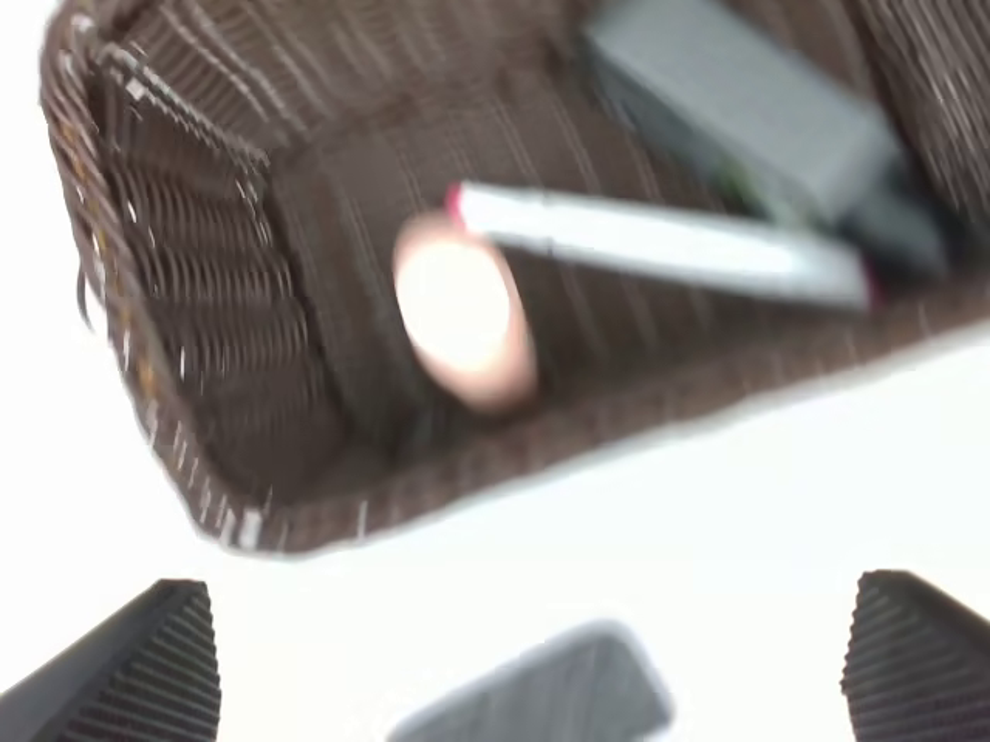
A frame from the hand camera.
Operator: left or right of the gripper, the white marker?
Robot: right
Operator: camera to the white marker distance pls
Robot: 30.8cm
